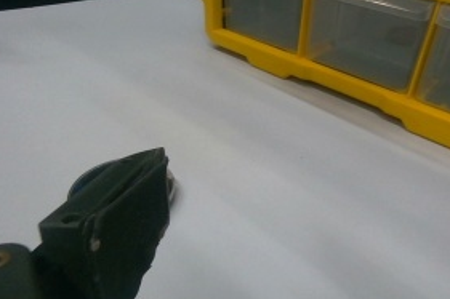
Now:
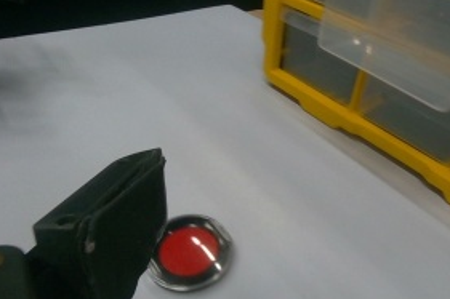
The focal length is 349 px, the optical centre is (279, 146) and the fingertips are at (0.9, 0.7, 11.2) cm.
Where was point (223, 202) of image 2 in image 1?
[179, 153]
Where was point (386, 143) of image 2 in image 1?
[339, 81]
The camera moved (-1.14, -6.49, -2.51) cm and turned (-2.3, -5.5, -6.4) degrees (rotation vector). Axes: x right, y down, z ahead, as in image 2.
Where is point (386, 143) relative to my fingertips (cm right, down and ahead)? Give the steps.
Match in image 1: (339, 81)
Lens distortion: small
With the camera's turn undone = (339, 81) rotated by (2.3, 5.5, 6.4) degrees = (383, 74)
Parallax in y = 74 − 143 = -69 px
Pixels from centre = 74 − 146 = -72 px
Depth = (focal length × move down − pixels from centre × move ahead) ÷ parallax = (349 × (-6.49) − (-72) × (-2.51)) ÷ (-69) = (-2265.01 − 180.72) ÷ (-69) = -2445.73 ÷ (-69) = 35.4 cm
Right of the camera = (x − centre x) × depth ÷ focal length = (386 − 279) × 35.4 ÷ 349 = 10.9 cm
Down from the camera = (y − centre y) × depth ÷ focal length = (143 − 146) × 35.4 ÷ 349 = -0.3 cm
From the fingertips = (right, down, depth) − fingertips = (10.9, -0.3, 35.4) − (0.9, 0.7, 11.2) = (10.0, -1.0, 24.2) cm
Would the fingertips close on that exact spot? no
